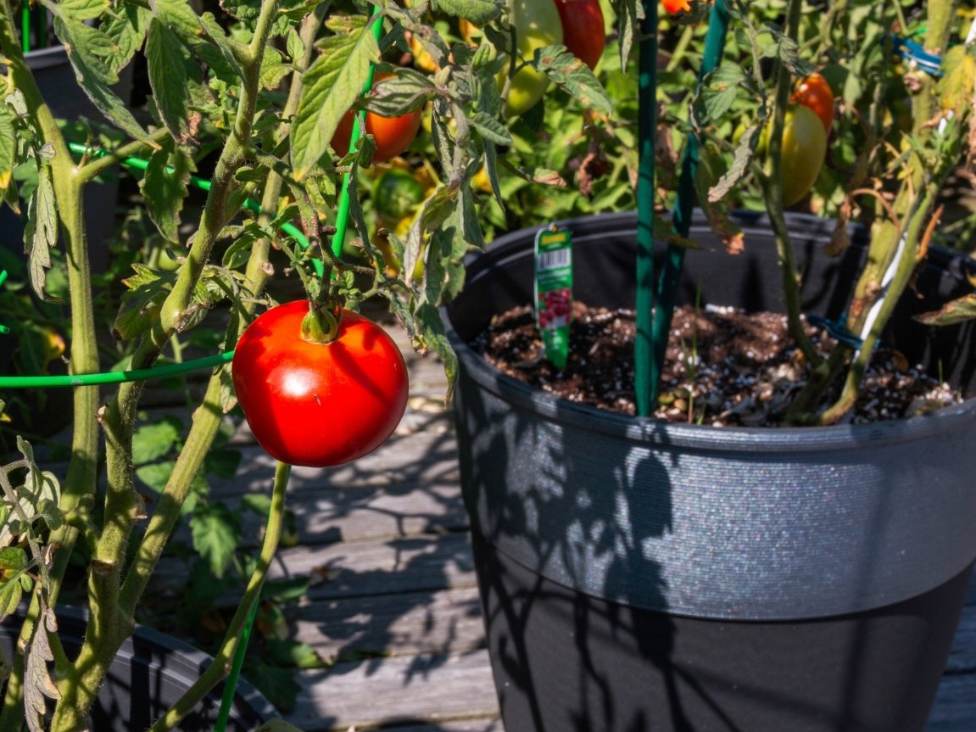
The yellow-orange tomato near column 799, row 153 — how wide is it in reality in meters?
0.04
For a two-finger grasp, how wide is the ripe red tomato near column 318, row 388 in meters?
0.08
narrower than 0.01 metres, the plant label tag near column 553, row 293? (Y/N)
N
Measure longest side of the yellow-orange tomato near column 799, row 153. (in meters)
0.06
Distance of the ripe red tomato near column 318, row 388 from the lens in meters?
0.84
